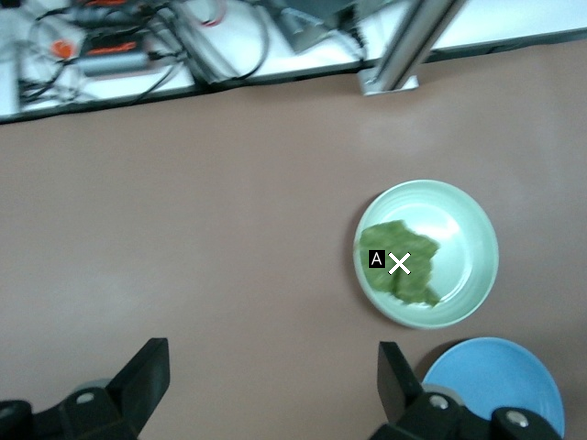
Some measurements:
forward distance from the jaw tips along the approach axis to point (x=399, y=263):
31.1 cm
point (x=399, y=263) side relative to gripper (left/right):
right
